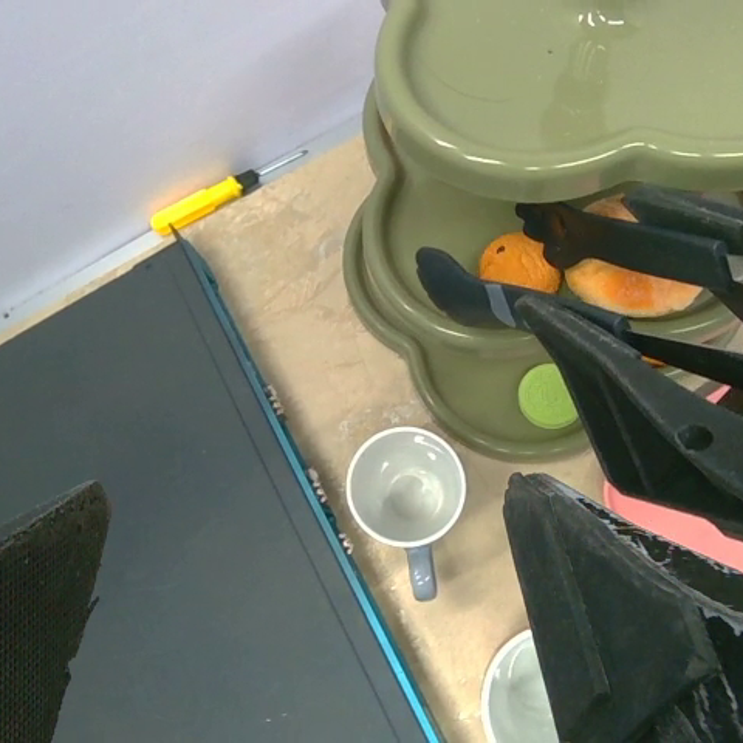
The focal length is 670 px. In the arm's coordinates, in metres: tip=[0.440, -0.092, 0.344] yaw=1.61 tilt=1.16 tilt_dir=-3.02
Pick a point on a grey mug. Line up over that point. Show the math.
Grey mug: pixel (406, 493)
Where the gripper would land: (419, 558)
Gap right in the picture ≈ -0.006 m
Gap up in the picture ≈ 0.036 m
Picture right, in the arm's axes = (cos(yaw), sin(yaw)) = (cos(1.61), sin(1.61)) = (-0.039, 0.999)
Picture up, in the arm's axes = (-sin(yaw), cos(yaw)) = (-0.999, -0.039)
Move = gap right × picture right + gap up × picture up = -0.006 × (-0.039, 0.999) + 0.036 × (-0.999, -0.039) = (-0.036, -0.007) m
Target = tip + move = (0.440, -0.092) + (-0.036, -0.007) = (0.404, -0.099) m
Length of the move = √((-0.036)² + (-0.007)²) = 0.037 m
Lined up to begin with (within 0.02 m)? 0.037 ≥ 0.02, so no
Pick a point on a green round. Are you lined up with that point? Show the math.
Green round: pixel (547, 395)
Where the gripper would land: (419, 558)
Gap right in the picture ≈ 0.086 m
Gap up in the picture ≈ 0.111 m
Picture right, in the arm's axes = (cos(yaw), sin(yaw)) = (cos(1.61), sin(1.61)) = (-0.039, 0.999)
Picture up, in the arm's axes = (-sin(yaw), cos(yaw)) = (-0.999, -0.039)
Move = gap right × picture right + gap up × picture up = 0.086 × (-0.039, 0.999) + 0.111 × (-0.999, -0.039) = (-0.114, 0.082) m
Target = tip + move = (0.440, -0.092) + (-0.114, 0.082) = (0.326, -0.010) m
Length of the move = √((-0.114)² + 0.082²) = 0.140 m
Lined up (within 0.02 m)? 0.140 ≥ 0.02, so no
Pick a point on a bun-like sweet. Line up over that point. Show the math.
Bun-like sweet: pixel (623, 288)
Where the gripper would land: (419, 558)
Gap right in the picture ≈ 0.098 m
Gap up in the picture ≈ 0.095 m
Picture right, in the arm's axes = (cos(yaw), sin(yaw)) = (cos(1.61), sin(1.61)) = (-0.039, 0.999)
Picture up, in the arm's axes = (-sin(yaw), cos(yaw)) = (-0.999, -0.039)
Move = gap right × picture right + gap up × picture up = 0.098 × (-0.039, 0.999) + 0.095 × (-0.999, -0.039) = (-0.099, 0.094) m
Target = tip + move = (0.440, -0.092) + (-0.099, 0.094) = (0.341, 0.002) m
Length of the move = √((-0.099)² + 0.094²) = 0.137 m
Lined up to begin with (within 0.02 m)? 0.137 ≥ 0.02, so no
